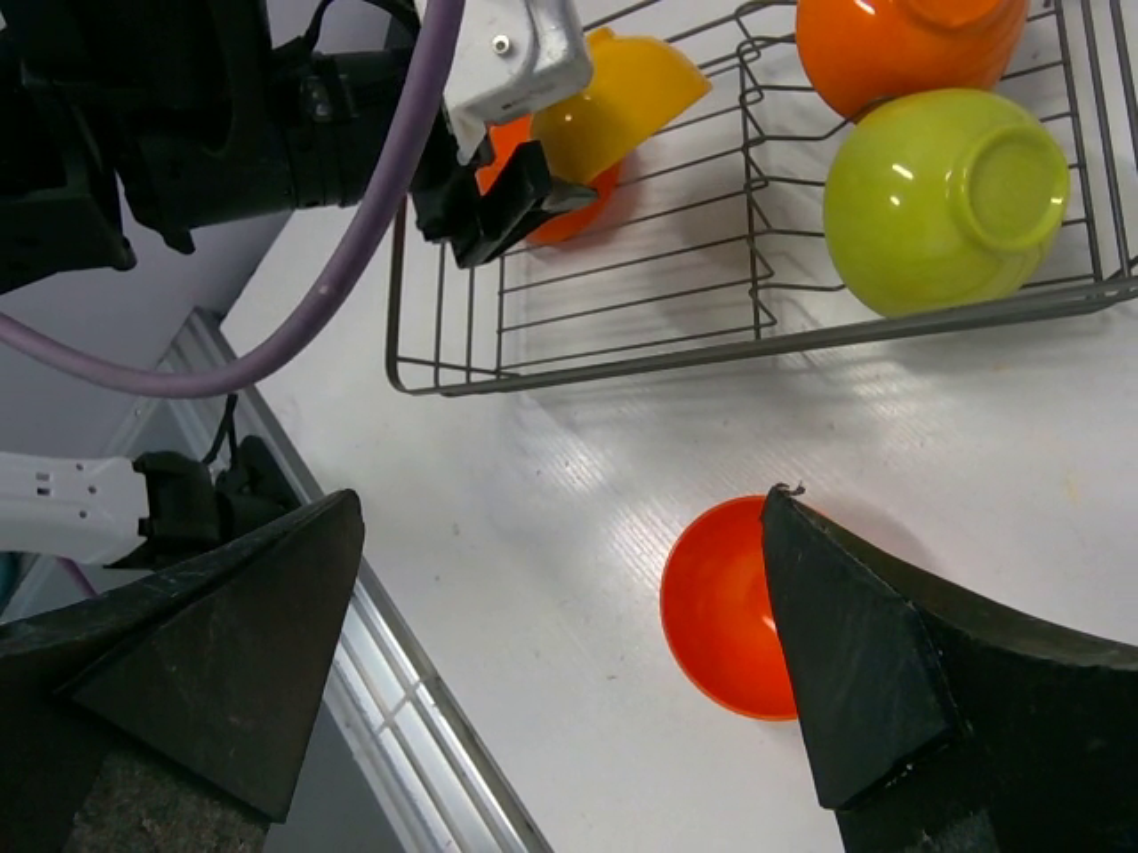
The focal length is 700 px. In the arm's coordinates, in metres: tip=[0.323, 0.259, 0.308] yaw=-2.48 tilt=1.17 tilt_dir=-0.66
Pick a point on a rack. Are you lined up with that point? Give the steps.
Rack: pixel (705, 267)
Spot straight below the gripper: (833, 559)
Offset right in the picture ≈ -0.068 m
Offset up in the picture ≈ 0.192 m
Picture right, in the arm's axes = (cos(yaw), sin(yaw)) = (cos(-2.48), sin(-2.48)) = (-0.789, -0.614)
Picture up, in the arm's axes = (-sin(yaw), cos(yaw)) = (0.614, -0.789)
Move = offset right × picture right + offset up × picture up = -0.068 × (-0.789, -0.614) + 0.192 × (0.614, -0.789) = (0.172, -0.110) m
New position = tip + move = (0.323, 0.259) + (0.172, -0.110) = (0.495, 0.149) m
Distance to move = √(0.172² + (-0.110)²) = 0.204 m
Lined up (within 0.02 m)? 0.204 ≥ 0.02, so no
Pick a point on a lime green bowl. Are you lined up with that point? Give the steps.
Lime green bowl: pixel (950, 182)
Spot straight below the gripper: (833, 559)
Offset right in the picture ≈ 0.081 m
Offset up in the picture ≈ 0.150 m
Picture right, in the arm's axes = (cos(yaw), sin(yaw)) = (cos(-2.48), sin(-2.48)) = (-0.789, -0.614)
Picture up, in the arm's axes = (-sin(yaw), cos(yaw)) = (0.614, -0.789)
Move = offset right × picture right + offset up × picture up = 0.081 × (-0.789, -0.614) + 0.150 × (0.614, -0.789) = (0.028, -0.168) m
New position = tip + move = (0.323, 0.259) + (0.028, -0.168) = (0.351, 0.091) m
Distance to move = √(0.028² + (-0.168)²) = 0.170 m
Lined up (within 0.02 m)? 0.170 ≥ 0.02, so no
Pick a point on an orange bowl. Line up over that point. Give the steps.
Orange bowl: pixel (717, 617)
Spot straight below the gripper: (833, 559)
Offset right in the picture ≈ -0.061 m
Offset up in the picture ≈ -0.033 m
Picture right, in the arm's axes = (cos(yaw), sin(yaw)) = (cos(-2.48), sin(-2.48)) = (-0.789, -0.614)
Picture up, in the arm's axes = (-sin(yaw), cos(yaw)) = (0.614, -0.789)
Move = offset right × picture right + offset up × picture up = -0.061 × (-0.789, -0.614) + (-0.033) × (0.614, -0.789) = (0.028, 0.063) m
New position = tip + move = (0.323, 0.259) + (0.028, 0.063) = (0.351, 0.322) m
Distance to move = √(0.028² + 0.063²) = 0.069 m
Lined up before the move (within 0.02 m)? 0.069 ≥ 0.02, so no
